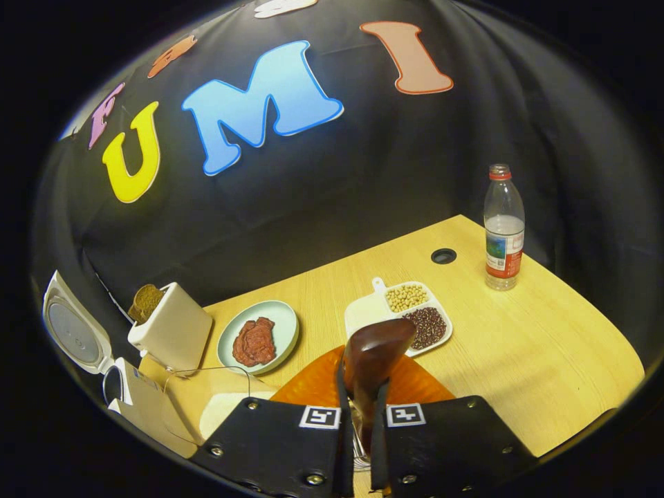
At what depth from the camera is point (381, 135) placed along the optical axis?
1.241 ft

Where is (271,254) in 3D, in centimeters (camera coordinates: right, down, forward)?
(-14.5, 1.4, 51.6)

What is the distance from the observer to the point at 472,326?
0.816ft

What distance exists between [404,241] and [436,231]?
0.08 metres

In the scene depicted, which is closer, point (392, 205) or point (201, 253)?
point (392, 205)

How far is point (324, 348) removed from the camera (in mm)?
330

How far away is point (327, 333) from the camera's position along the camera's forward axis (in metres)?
0.36

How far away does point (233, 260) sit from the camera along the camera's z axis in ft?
1.72

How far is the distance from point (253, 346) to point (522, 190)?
73.2 cm

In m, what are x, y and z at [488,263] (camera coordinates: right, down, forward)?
(0.229, 0.024, 0.268)

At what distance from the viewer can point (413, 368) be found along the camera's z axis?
0.322 feet

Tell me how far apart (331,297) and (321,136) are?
0.36m

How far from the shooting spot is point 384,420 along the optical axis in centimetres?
5.8

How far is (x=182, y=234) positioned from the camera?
486mm

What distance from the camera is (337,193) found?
1.454 ft

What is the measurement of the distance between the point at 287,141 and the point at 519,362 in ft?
1.84

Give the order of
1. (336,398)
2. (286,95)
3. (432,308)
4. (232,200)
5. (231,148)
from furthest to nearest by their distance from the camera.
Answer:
(232,200), (231,148), (286,95), (432,308), (336,398)

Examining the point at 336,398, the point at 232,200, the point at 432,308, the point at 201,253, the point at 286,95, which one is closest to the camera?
the point at 336,398

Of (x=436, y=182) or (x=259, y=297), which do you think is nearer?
(x=436, y=182)

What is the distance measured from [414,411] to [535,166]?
0.63 m

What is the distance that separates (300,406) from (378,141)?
45.6 cm

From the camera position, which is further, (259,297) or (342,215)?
(259,297)

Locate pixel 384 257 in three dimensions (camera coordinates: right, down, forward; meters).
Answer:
(0.113, 0.021, 0.466)
